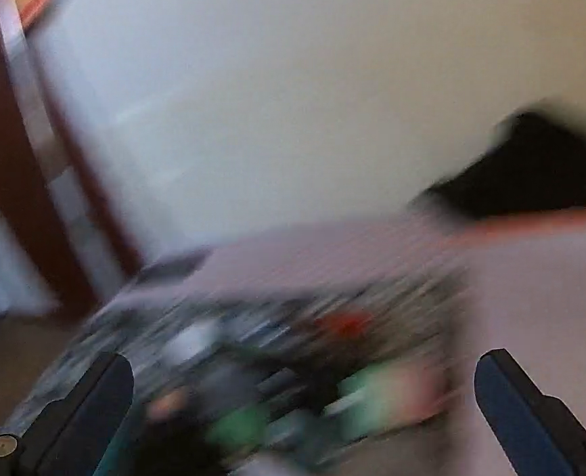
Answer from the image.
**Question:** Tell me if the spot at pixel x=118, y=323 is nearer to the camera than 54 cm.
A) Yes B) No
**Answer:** B) No

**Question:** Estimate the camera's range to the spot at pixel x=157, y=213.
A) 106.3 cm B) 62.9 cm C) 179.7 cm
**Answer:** A) 106.3 cm

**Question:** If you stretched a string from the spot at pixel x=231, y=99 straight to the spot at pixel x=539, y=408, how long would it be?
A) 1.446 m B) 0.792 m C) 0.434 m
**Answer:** B) 0.792 m

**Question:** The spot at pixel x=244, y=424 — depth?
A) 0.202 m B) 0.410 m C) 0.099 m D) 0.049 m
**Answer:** B) 0.410 m

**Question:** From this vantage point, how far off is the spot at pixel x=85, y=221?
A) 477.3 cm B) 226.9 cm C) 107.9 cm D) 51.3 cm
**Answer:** C) 107.9 cm

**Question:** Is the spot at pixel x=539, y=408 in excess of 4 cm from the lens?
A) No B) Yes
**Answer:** B) Yes

